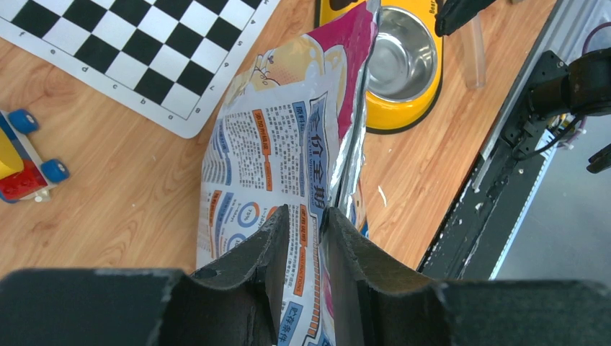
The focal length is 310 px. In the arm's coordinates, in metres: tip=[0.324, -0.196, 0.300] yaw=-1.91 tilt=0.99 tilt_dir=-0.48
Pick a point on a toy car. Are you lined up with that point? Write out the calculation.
Toy car: pixel (30, 176)
Where the gripper would land if lowered straight down: (263, 204)
Gap right in the picture ≈ -0.249 m
Gap up in the picture ≈ 0.028 m
Picture right, in the arm's axes = (cos(yaw), sin(yaw)) = (cos(-1.91), sin(-1.91)) = (-0.333, -0.943)
Picture up, in the arm's axes = (-sin(yaw), cos(yaw)) = (0.943, -0.333)
Move = gap right · picture right + gap up · picture up = -0.249 · (-0.333, -0.943) + 0.028 · (0.943, -0.333) = (0.109, 0.225) m
Target = tip + move = (0.324, -0.196) + (0.109, 0.225) = (0.433, 0.029) m
Distance to move = √(0.109² + 0.225²) = 0.250 m
Lined up (within 0.02 m)? 0.250 ≥ 0.02, so no
